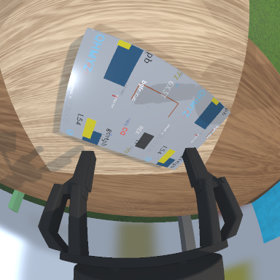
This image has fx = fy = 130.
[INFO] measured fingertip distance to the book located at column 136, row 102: 0.076 metres
